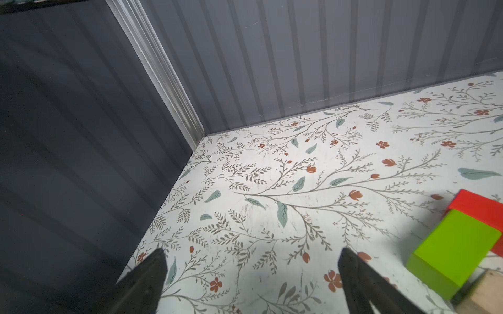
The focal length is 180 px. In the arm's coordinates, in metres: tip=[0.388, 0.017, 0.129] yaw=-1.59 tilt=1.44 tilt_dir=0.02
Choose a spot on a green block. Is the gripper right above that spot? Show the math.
Green block: pixel (444, 262)
Going straight down, the gripper lands: below the image
Error right in the image ≈ 0.130 m
Error up in the image ≈ 0.017 m
Image right, in the arm's axes = (cos(yaw), sin(yaw)) = (cos(-1.59), sin(-1.59)) = (-0.019, -1.000)
Image up, in the arm's axes = (-sin(yaw), cos(yaw)) = (1.000, -0.019)
Move = error right × image right + error up × image up = 0.130 × (-0.019, -1.000) + 0.017 × (1.000, -0.019) = (0.015, -0.130) m
New position = tip + move = (0.388, 0.017) + (0.015, -0.130) = (0.403, -0.113) m
Length of the move = √(0.015² + (-0.130)²) = 0.131 m
Lined up (within 0.02 m)? 0.131 ≥ 0.02, so no
